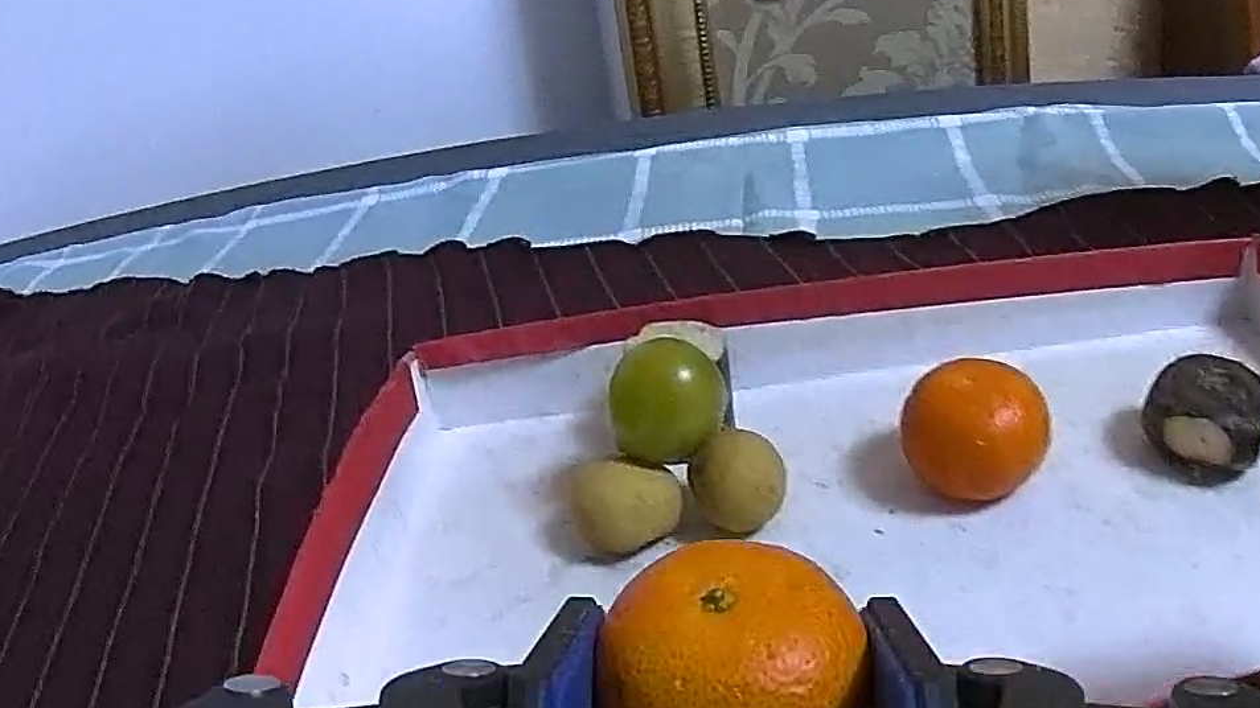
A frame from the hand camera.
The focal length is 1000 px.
Question: Which wording, closer to or farther from, turns 'the green tomato near (x=663, y=390) is ___ the lens than the orange near (x=729, y=663)' into an incorrect statement?
Answer: Closer to.

Question: In a top-to-bottom list of what's in the photo, would the orange near (x=729, y=663) be placed ahead of the green tomato near (x=663, y=390)?
Answer: No.

Question: Would the green tomato near (x=663, y=390) take up more of the picture if it were relocated to the orange near (x=729, y=663)'s position?
Answer: Yes.

Question: In standard image coordinates, where y grows downward, which of the orange near (x=729, y=663) or the green tomato near (x=663, y=390) has the larger y value?
Answer: The orange.

